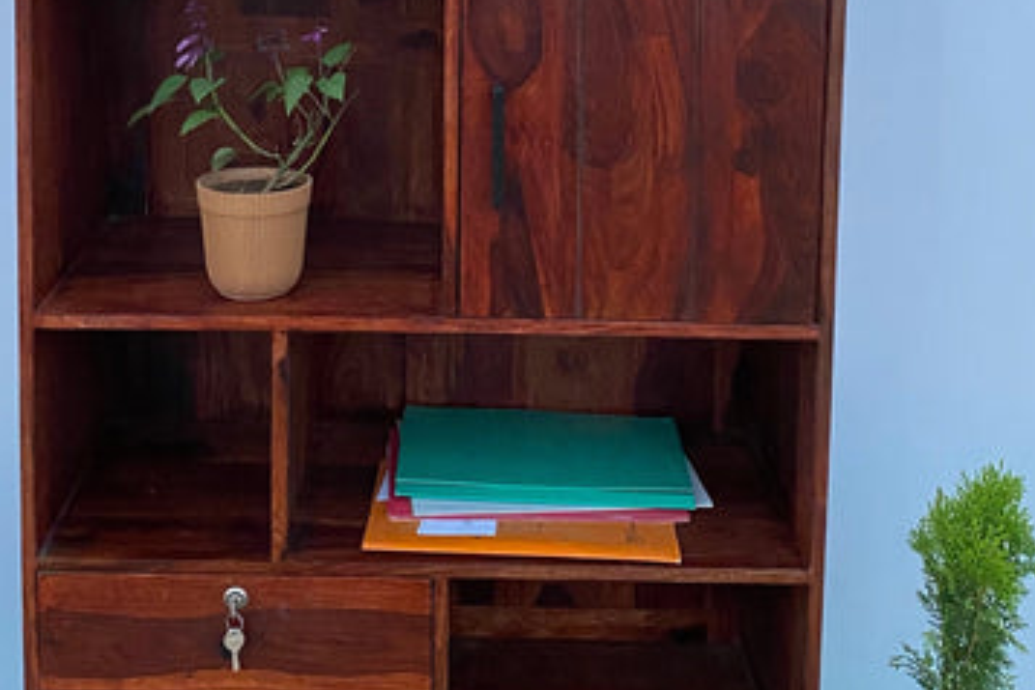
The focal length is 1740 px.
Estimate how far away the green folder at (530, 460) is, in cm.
228.1
